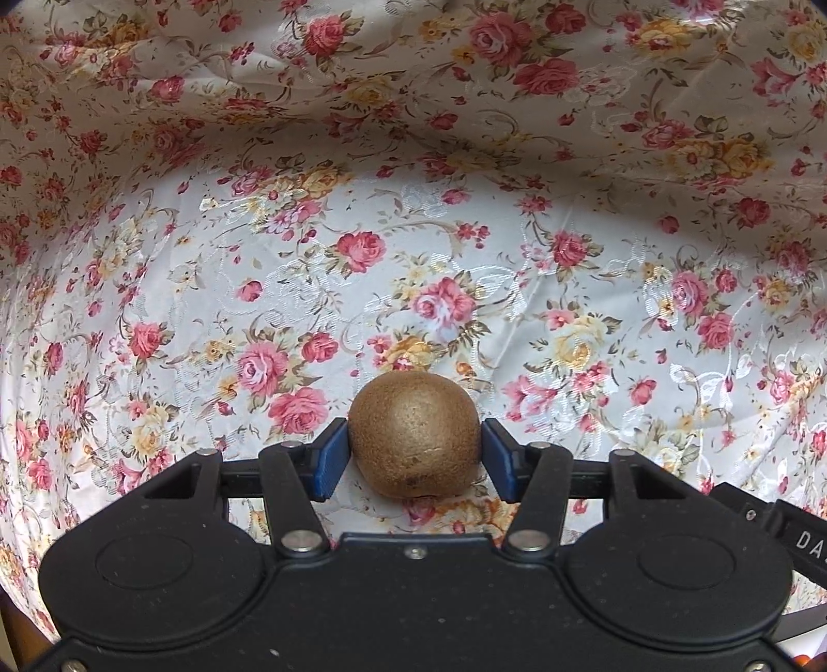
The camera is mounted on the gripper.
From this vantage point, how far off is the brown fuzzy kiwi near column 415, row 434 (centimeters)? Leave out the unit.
12.3
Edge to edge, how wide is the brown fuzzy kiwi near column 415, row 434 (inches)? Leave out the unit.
1.8
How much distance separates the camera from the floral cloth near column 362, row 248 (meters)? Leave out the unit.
0.196
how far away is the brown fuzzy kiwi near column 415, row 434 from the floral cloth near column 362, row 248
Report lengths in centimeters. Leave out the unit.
11.0
